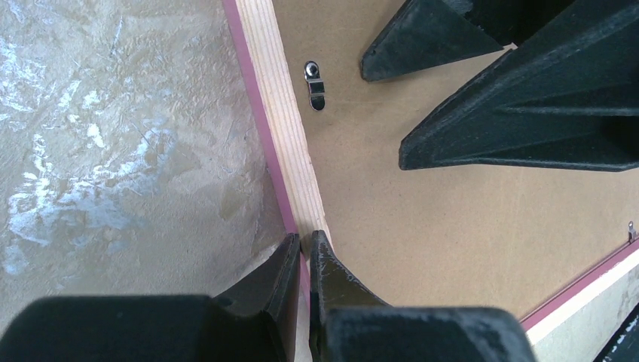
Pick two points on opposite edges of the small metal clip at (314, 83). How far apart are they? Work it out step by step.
Physical size ≈ 2.3 cm
Opposite edges: (309, 61), (320, 109)
Apparent size = √((320 - 309)² + (109 - 61)²) = 49 px
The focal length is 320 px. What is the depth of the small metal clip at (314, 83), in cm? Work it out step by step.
Distance from the camera = focal length × physical size / apparent size = 320 × 2.3 / 49 = 15.0 cm
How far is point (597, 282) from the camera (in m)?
0.286
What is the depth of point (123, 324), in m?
0.031
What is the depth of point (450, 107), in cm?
10.5
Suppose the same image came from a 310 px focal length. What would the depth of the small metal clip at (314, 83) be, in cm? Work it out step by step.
Distance from the camera = focal length × physical size / apparent size = 310 × 2.3 / 49 = 14.6 cm
